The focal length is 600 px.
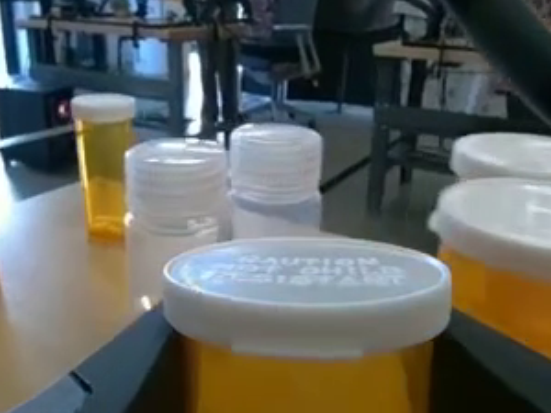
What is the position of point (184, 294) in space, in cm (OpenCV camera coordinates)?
(-1.3, 1.3, 8.7)

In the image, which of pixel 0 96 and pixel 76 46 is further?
pixel 76 46

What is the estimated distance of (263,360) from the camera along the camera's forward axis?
82mm

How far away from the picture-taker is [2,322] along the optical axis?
0.652ft

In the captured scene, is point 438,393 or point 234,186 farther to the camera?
point 234,186

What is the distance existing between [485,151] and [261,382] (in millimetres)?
120

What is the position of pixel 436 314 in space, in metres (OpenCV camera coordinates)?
(0.023, 0.016, 0.087)

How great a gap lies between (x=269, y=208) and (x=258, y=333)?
122 mm

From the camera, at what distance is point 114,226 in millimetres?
265

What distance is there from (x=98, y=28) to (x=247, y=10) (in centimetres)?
102.1

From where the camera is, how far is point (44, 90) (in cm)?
344.3

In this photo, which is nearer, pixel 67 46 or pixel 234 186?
pixel 234 186

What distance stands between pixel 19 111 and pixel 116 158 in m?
3.523

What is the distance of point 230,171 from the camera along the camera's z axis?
0.203 meters

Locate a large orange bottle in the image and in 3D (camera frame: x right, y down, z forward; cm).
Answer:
[546,278], at (5.6, 1.5, 12.5)

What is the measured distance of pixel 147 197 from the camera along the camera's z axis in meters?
0.189

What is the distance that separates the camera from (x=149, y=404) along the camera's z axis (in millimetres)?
72

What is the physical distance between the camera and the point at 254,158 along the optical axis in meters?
0.198
